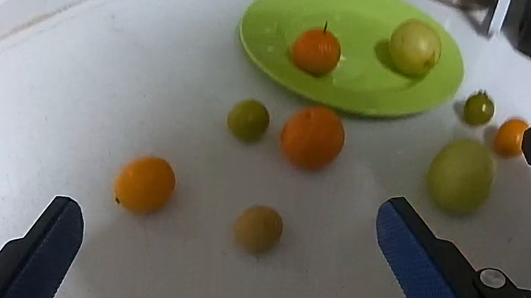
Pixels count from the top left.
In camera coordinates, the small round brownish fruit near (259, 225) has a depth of 7 inches.
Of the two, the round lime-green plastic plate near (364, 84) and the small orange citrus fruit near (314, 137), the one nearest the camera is the small orange citrus fruit.
